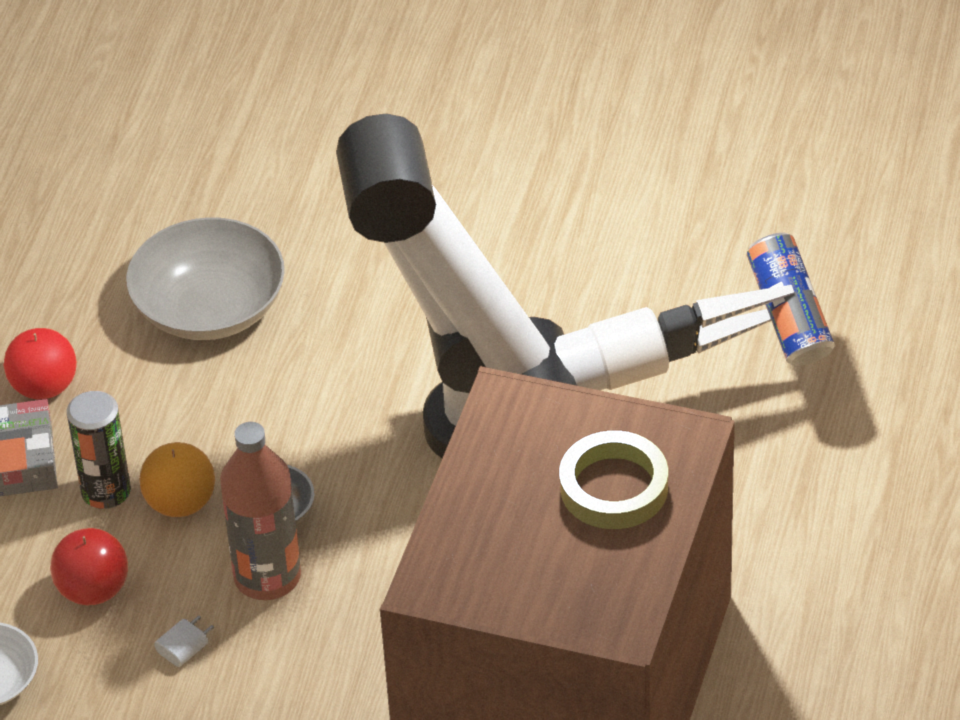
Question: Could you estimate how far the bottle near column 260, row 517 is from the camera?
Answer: 3.70 m

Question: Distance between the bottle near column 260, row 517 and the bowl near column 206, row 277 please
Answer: 0.48 m

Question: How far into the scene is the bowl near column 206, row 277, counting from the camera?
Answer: 4.11 m

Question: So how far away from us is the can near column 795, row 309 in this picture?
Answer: 3.85 m

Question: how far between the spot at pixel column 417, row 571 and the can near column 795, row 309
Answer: 0.59 m

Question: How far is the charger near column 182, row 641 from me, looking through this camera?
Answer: 3.74 m

